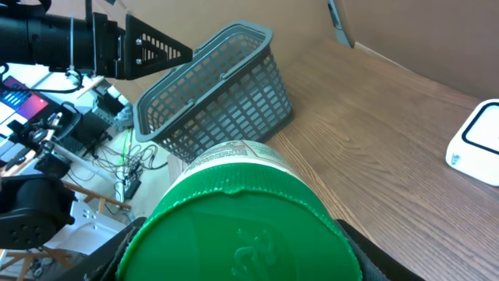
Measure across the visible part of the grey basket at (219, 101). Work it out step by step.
Actual size: about 42.3 cm
Edges: (134, 114), (279, 72)
Apparent size = sqrt((279 - 134)^2 + (114 - 72)^2) = 151 px
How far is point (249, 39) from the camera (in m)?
0.782
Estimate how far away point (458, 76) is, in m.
0.575
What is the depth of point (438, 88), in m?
0.613
